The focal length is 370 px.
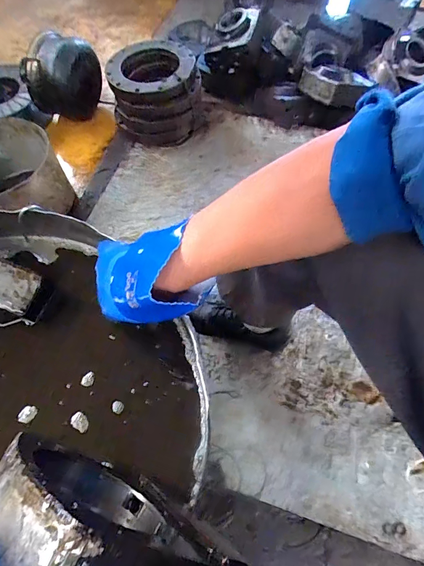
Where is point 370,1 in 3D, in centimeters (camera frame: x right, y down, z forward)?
(63.4, -112.8, 148.0)

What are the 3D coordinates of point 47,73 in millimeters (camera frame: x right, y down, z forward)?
(-474, -605, 1064)

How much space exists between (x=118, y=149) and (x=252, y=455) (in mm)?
923

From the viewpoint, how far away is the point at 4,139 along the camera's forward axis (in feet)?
3.290

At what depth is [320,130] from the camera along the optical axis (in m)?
1.228

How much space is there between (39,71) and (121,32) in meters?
0.598

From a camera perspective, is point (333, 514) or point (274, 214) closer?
point (274, 214)

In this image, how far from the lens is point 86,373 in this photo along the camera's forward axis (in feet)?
1.592

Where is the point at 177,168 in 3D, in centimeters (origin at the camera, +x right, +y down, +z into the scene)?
(-10.3, -34.4, 111.1)

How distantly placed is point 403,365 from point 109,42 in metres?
1.626

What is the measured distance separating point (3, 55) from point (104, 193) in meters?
0.901

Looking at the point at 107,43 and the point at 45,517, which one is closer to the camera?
the point at 45,517

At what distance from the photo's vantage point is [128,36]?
1.470 metres

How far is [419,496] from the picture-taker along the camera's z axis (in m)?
0.704

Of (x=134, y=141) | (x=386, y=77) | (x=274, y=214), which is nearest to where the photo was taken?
(x=274, y=214)

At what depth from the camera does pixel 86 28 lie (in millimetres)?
1477

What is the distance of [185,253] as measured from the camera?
1.144 feet

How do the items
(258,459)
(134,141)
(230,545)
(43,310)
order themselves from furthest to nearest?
1. (134,141)
2. (258,459)
3. (230,545)
4. (43,310)

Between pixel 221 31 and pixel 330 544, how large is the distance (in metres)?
1.463

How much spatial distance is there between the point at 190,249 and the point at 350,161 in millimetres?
157

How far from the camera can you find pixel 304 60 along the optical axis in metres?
1.285

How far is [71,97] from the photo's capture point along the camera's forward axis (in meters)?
1.135

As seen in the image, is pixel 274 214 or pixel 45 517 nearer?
pixel 45 517
